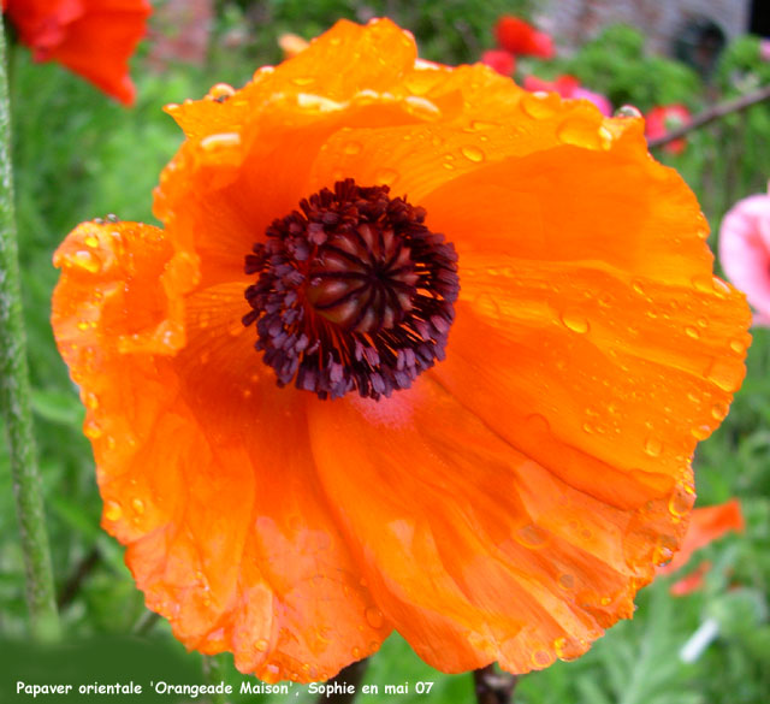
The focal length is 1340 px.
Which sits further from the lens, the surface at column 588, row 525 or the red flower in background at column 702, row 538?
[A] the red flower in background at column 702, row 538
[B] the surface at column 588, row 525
A
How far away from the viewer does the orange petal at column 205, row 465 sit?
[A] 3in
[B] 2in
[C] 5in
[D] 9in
D
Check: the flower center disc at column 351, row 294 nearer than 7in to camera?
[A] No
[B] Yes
A
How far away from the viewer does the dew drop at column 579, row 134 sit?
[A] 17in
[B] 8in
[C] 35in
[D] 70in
B
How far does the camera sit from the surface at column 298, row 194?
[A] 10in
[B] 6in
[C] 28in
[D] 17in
A
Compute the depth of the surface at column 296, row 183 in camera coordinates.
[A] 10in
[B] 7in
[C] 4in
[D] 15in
A
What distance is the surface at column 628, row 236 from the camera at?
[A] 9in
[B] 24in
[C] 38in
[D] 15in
A
